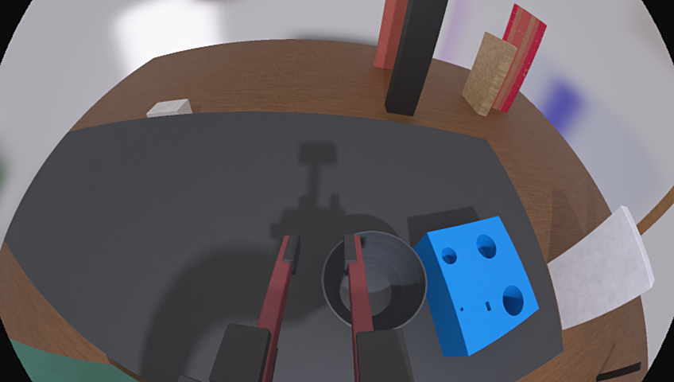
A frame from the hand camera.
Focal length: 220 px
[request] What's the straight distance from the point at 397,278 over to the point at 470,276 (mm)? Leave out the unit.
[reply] 85
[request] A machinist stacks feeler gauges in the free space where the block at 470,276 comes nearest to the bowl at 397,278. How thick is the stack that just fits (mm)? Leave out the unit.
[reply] 22
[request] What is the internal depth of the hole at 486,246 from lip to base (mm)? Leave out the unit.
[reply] 25
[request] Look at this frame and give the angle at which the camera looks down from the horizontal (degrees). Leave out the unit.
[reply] 51
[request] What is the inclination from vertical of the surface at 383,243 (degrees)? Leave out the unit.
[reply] 16
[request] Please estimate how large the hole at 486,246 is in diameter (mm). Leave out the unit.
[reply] 34
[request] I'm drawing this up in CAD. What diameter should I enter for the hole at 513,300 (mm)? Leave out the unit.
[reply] 40
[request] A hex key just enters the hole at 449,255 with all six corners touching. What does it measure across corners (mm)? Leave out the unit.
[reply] 21
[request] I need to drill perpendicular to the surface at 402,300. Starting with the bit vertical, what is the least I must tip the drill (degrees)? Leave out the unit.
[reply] 62
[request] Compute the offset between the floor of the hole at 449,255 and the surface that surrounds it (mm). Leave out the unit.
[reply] 17
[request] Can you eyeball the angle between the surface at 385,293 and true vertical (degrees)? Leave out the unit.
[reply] 90
